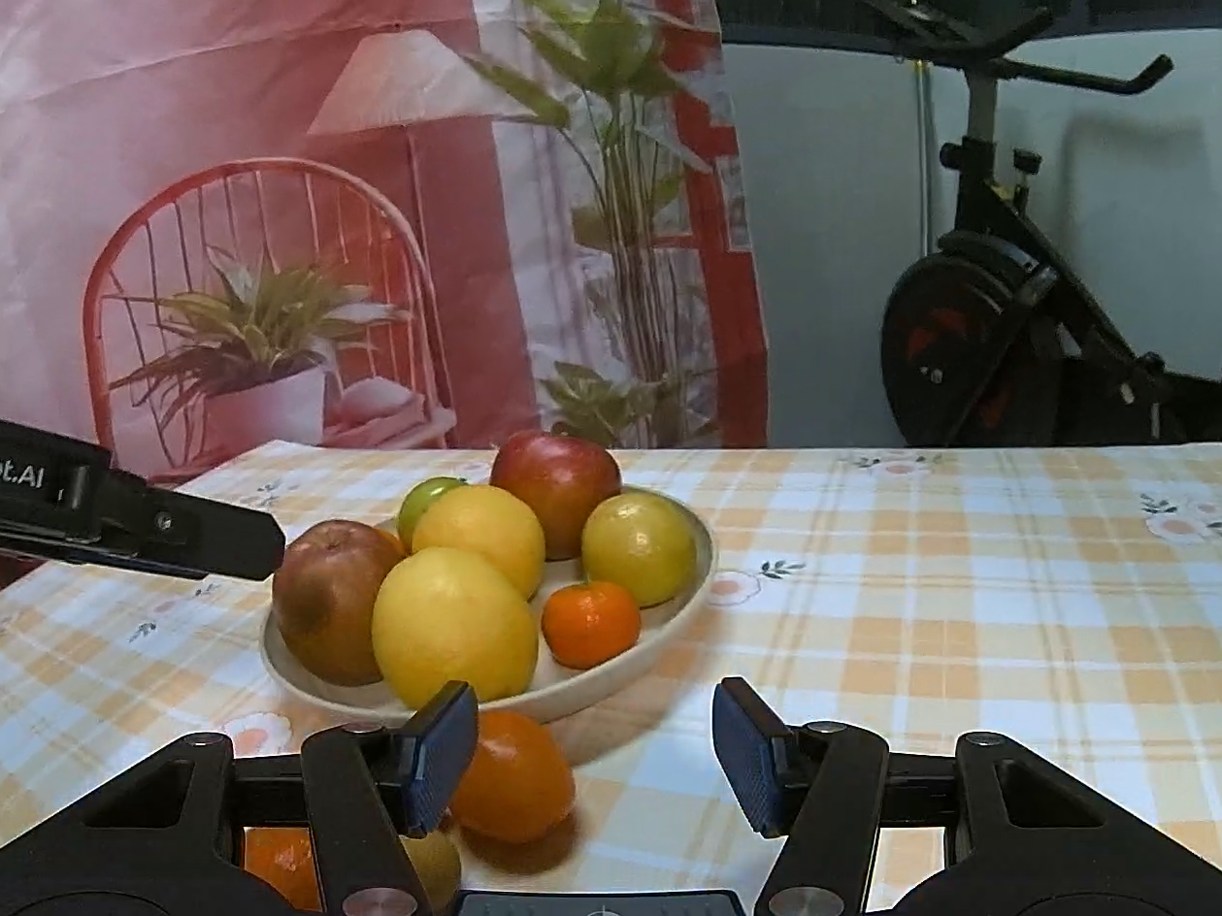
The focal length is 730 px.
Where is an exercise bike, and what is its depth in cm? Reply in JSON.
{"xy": [997, 343], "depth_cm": 108.1}
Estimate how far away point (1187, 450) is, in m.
0.366
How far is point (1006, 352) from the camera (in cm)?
108.0
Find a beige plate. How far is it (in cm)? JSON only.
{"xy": [560, 693], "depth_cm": 21.8}
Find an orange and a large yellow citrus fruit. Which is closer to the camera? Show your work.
Orange: pixel (517, 785), depth ≈ 18.4 cm
Large yellow citrus fruit: pixel (452, 618), depth ≈ 22.6 cm
Compare the depths: 18.4 < 22.6
Closer: orange
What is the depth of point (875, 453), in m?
0.444
